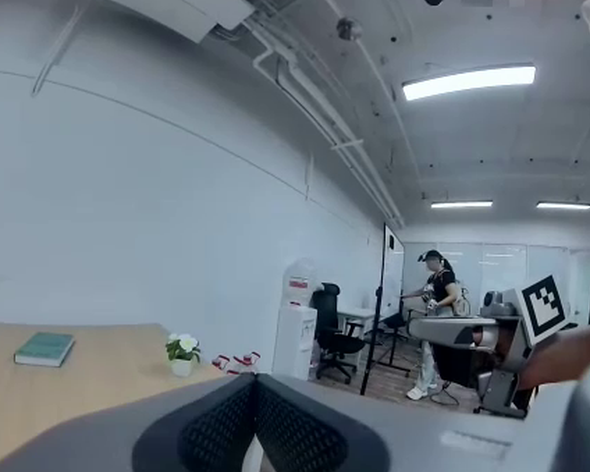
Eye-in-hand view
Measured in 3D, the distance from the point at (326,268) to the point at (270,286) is 1.12 m.
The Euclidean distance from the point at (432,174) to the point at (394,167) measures 0.88 m.
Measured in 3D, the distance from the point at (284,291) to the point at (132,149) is 1.74 m.
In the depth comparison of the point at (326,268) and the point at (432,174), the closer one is the point at (326,268).
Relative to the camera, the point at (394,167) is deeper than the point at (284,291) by 2.16 m.
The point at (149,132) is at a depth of 1.11 m.
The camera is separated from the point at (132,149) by 1.02 m.
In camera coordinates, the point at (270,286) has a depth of 1.92 m.
